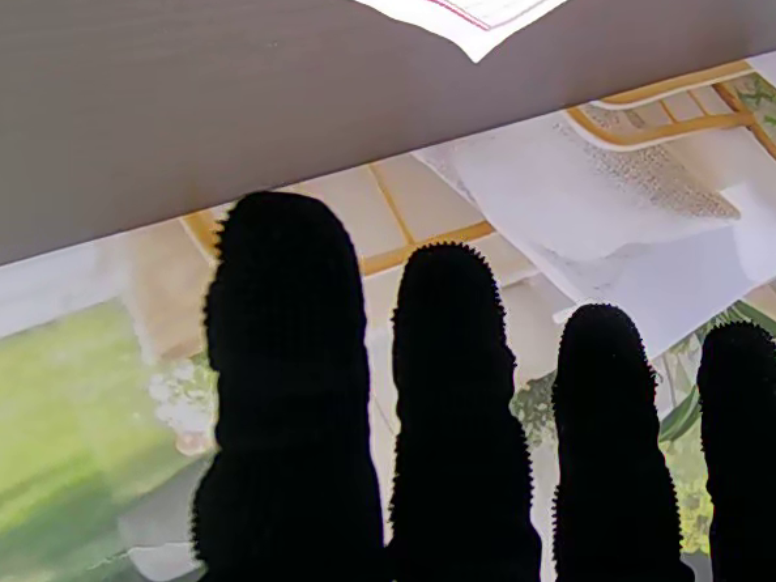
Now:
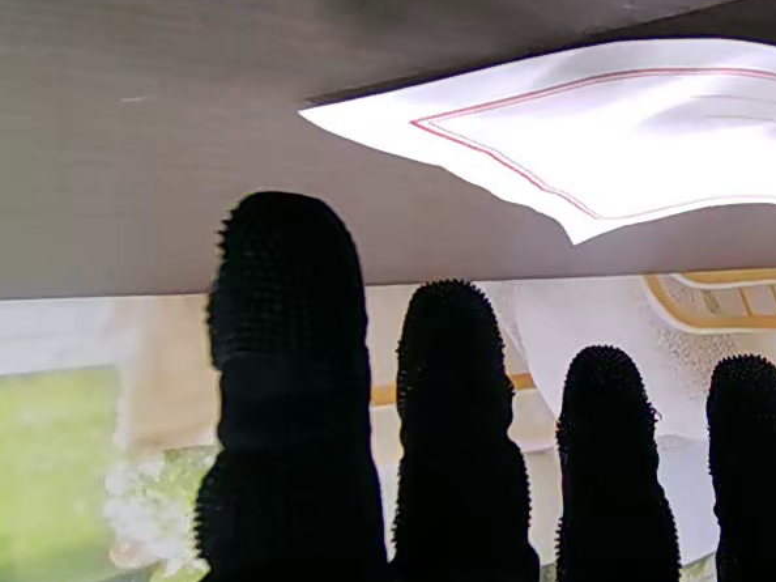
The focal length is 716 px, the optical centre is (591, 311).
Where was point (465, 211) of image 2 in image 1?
[369, 44]
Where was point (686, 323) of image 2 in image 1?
[617, 144]
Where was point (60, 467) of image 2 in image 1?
[107, 390]
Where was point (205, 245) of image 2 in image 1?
[160, 141]
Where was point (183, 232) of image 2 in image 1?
[138, 124]
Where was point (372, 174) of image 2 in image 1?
[276, 9]
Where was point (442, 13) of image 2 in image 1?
out of view
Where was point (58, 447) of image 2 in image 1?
[98, 375]
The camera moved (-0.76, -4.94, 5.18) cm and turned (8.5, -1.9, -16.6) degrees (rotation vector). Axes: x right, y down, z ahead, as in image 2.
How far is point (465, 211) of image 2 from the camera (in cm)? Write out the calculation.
Match in image 1: (369, 44)
Lens distortion: small
Corrected for the turn = (369, 44) rotated by (-8.5, 1.9, 16.6) degrees = (470, 114)
Shift in y = 114 − 211 = -97 px
Pixels from centre = 114 − 311 = -197 px
Depth = (focal length × move down − pixels from centre × move ahead) ÷ shift = (716 × (-4.94) − (-197) × 5.18) ÷ (-97) = (-3537.04 − (-1020.46)) ÷ (-97) = -2516.58 ÷ (-97) = 25.9 cm
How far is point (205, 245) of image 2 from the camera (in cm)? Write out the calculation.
Match in image 1: (160, 141)
Lens distortion: small
Corrected for the turn = (160, 141) rotated by (-8.5, 1.9, 16.6) degrees = (253, 145)
Shift in y = 145 − 245 = -100 px
Pixels from centre = 145 − 311 = -166 px
Depth = (focal length × move down − pixels from centre × move ahead) ÷ shift = (716 × (-4.94) − (-166) × 5.18) ÷ (-100) = (-3537.04 − (-859.88)) ÷ (-100) = -2677.16 ÷ (-100) = 26.8 cm
